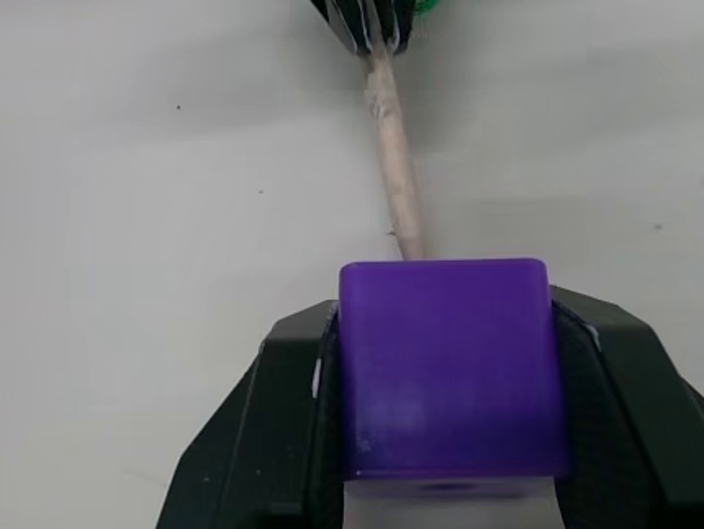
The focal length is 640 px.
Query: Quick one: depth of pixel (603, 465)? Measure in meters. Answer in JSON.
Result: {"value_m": 0.067}
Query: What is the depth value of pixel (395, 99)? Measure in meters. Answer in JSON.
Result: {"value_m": 0.108}
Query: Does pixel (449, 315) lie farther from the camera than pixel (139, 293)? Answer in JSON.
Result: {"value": false}
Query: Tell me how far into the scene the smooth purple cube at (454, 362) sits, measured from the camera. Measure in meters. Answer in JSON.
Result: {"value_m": 0.079}
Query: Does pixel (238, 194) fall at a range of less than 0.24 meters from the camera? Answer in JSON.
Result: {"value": true}
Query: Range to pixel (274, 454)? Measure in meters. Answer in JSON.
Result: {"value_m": 0.063}
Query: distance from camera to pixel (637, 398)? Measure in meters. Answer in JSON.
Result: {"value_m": 0.065}
